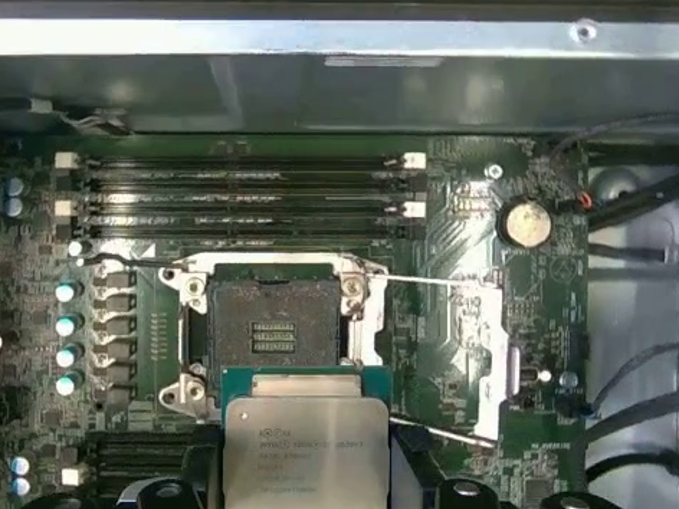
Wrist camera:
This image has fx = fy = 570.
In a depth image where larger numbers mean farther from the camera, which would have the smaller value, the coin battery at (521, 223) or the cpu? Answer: The cpu.
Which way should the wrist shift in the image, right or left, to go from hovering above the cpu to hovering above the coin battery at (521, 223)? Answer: Right.
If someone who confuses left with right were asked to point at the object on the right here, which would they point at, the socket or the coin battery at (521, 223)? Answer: The socket.
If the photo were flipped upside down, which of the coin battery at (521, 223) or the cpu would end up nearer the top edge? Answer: The cpu.
